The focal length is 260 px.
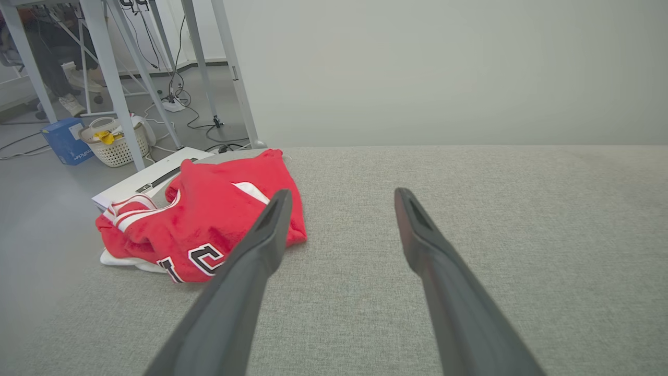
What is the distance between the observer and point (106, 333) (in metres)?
0.203

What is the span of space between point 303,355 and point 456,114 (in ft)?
2.013

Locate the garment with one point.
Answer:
(209, 219)

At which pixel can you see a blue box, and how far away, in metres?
[65, 141], 1.033 metres

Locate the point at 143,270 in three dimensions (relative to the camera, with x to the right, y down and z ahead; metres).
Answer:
(-0.193, 0.092, 0.251)

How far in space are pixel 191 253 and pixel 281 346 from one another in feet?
0.343

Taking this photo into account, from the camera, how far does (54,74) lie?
142.8 cm

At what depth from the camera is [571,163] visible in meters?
0.352

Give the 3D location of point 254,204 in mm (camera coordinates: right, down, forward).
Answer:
(-81, 25, 257)

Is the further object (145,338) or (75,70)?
(75,70)

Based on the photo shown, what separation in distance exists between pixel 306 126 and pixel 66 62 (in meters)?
1.876

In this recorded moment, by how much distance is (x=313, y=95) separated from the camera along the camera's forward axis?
0.629 meters

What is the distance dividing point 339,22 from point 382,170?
0.363 meters

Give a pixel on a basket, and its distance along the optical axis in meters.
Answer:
(117, 143), 1.001 meters

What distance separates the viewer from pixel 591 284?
20.4 centimetres

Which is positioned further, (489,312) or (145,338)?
(145,338)

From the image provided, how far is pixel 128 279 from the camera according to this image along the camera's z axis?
9.68 inches

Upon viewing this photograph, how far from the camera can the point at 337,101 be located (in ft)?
2.074

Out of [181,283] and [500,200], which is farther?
[500,200]

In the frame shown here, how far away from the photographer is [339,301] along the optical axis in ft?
0.687
